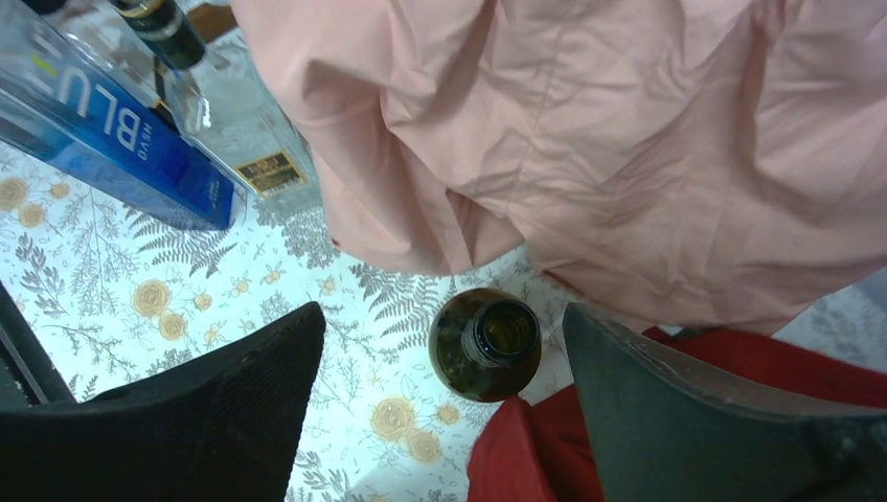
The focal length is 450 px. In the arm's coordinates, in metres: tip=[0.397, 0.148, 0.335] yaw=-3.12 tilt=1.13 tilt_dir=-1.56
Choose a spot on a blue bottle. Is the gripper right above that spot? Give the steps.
Blue bottle: pixel (75, 122)
Where the gripper would land: (446, 341)
Gap right in the picture ≈ -0.241 m
Gap up in the picture ≈ 0.139 m
Picture right, in the arm's axes = (cos(yaw), sin(yaw)) = (cos(-3.12), sin(-3.12)) = (-1.000, -0.022)
Picture up, in the arm's axes = (-sin(yaw), cos(yaw)) = (0.022, -1.000)
Move = gap right * picture right + gap up * picture up = -0.241 * (-1.000, -0.022) + 0.139 * (0.022, -1.000) = (0.244, -0.134) m
Target = tip + move = (0.397, 0.148) + (0.244, -0.134) = (0.641, 0.014) m
Distance to move = sqrt(0.244^2 + (-0.134)^2) = 0.278 m
Lined up (within 0.02 m)? 0.278 >= 0.02, so no
